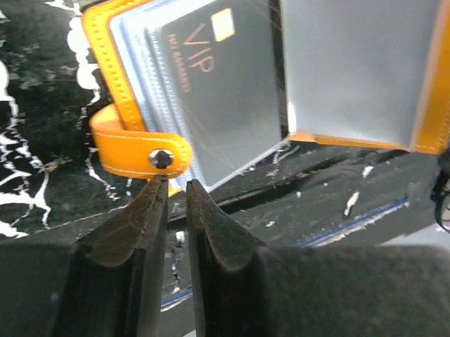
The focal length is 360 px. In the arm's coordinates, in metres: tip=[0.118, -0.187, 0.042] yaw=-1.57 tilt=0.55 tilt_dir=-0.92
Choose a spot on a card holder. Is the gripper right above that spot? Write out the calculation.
Card holder: at (382, 33)
Going straight down, the gripper lands at: (146, 147)
Gap right in the picture ≈ 0.086 m
Gap up in the picture ≈ 0.057 m
Picture right, in the arm's axes = (cos(yaw), sin(yaw)) = (cos(-1.57), sin(-1.57)) = (0.001, -1.000)
Picture up, in the arm's axes = (-sin(yaw), cos(yaw)) = (1.000, 0.001)
Move = gap right × picture right + gap up × picture up = 0.086 × (0.001, -1.000) + 0.057 × (1.000, 0.001) = (0.057, -0.086) m
Target = tip + move = (0.118, -0.187) + (0.057, -0.086) = (0.175, -0.273) m
Distance to move = √(0.057² + (-0.086)²) = 0.103 m
Lined up (within 0.02 m)? 0.103 ≥ 0.02, so no
